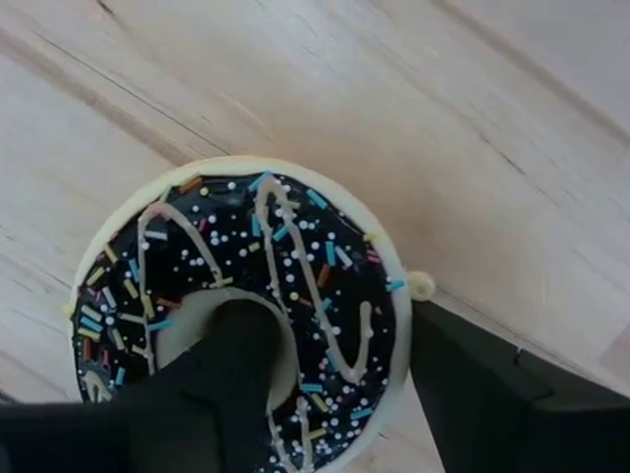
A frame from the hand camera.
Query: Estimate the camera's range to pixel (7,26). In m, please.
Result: 0.107
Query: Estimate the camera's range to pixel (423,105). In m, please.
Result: 0.109
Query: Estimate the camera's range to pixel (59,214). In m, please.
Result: 0.115
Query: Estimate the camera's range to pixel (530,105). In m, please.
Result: 0.108
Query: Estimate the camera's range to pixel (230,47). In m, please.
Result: 0.107
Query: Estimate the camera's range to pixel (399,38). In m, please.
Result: 0.106
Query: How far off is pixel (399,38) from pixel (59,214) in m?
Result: 0.101
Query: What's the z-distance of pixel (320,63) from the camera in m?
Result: 0.108
